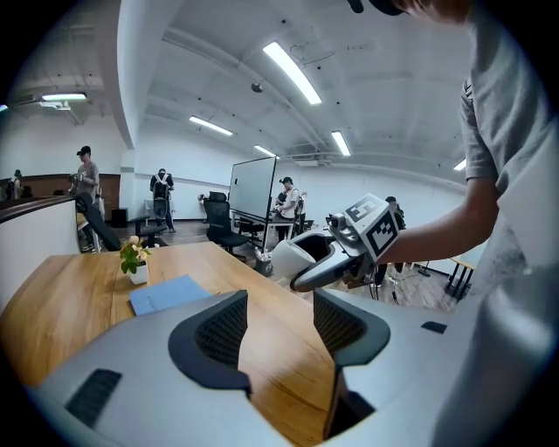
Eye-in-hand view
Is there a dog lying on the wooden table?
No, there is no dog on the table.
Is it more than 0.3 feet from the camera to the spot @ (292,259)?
Yes
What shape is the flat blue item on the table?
The flat blue item is rectangular.
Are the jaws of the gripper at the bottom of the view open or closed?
The gripper's jaws are open, with a gap between them.
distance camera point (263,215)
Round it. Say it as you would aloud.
Six feet
